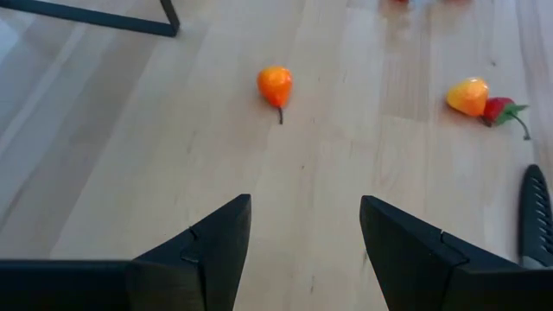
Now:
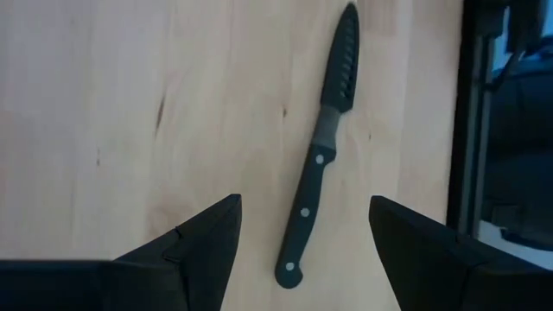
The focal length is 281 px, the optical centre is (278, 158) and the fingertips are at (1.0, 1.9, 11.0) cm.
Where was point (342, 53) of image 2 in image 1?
[533, 201]
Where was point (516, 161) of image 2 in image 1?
out of view
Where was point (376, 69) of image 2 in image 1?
out of view
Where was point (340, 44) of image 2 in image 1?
[529, 193]
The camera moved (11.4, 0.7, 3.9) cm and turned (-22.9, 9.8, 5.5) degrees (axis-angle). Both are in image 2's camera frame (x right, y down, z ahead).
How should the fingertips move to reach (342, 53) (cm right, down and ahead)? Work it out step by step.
Match in image 1: (533, 201)
Lens distortion: small
With the camera's turn undone = (533, 201) rotated by (22.9, -9.8, -5.5) degrees = (461, 68)
Shift in x = 461 - 342 = 119 px
Pixels from centre = 461 - 278 = 183 px
Depth = (focal length × move right - pixels from centre × move ahead) / shift = (281 × 11.4 - 183 × 3.9) / 119 = (3203.4 - 713.7) / 119 = 2489.7 / 119 = 20.9 cm
Right of the camera = (x - centre x) × depth / focal length = (342 - 278) × 20.9 / 281 = 4.8 cm
Down from the camera = (y - centre y) × depth / focal length = (53 - 158) × 20.9 / 281 = -7.8 cm
From the fingertips = (right, down, depth) - fingertips = (4.8, -7.8, 20.9) - (1.0, 1.9, 11.0) = (3.8, -9.7, 9.9) cm
Between the fingers? no
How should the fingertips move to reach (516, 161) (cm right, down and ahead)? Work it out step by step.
Match in image 1: out of view, so can't triangulate
Estimated depth ≈ 23.4 cm
Right of the camera ≈ 20.1 cm
Down from the camera ≈ 0.2 cm
From the fingertips = (right, down, depth) - fingertips = (20.1, 0.2, 23.4) - (1.0, 1.9, 11.0) = (19.1, -1.7, 12.4) cm
Between the fingers? no
